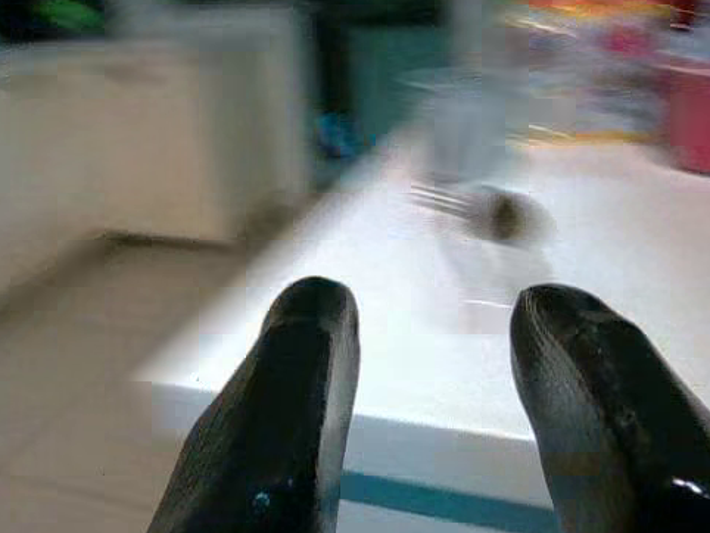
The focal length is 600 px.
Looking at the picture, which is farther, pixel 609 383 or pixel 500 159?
pixel 500 159

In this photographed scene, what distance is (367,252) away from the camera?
38.5cm

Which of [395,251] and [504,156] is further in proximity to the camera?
[504,156]

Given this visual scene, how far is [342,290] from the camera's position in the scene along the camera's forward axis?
3.87 inches

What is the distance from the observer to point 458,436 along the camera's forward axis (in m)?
0.234

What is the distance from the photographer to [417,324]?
0.988 ft

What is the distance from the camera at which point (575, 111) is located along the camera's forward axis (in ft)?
1.849

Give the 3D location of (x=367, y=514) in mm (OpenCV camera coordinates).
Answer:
(7, 125, 302)

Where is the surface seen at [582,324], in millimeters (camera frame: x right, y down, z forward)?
(31, 8, 81)

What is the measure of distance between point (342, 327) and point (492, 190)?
1.199 feet

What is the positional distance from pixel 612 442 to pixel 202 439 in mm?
45

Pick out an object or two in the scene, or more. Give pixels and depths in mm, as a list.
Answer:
- spoon (491, 211): 405 mm
- cup (464, 125): 457 mm

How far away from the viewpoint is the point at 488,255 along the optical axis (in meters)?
0.364

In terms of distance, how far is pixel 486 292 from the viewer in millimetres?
324

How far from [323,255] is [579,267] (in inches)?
6.21

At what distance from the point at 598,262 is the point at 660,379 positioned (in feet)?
0.978

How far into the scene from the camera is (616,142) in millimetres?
561

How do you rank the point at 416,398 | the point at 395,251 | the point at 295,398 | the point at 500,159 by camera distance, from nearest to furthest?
the point at 295,398 → the point at 416,398 → the point at 395,251 → the point at 500,159
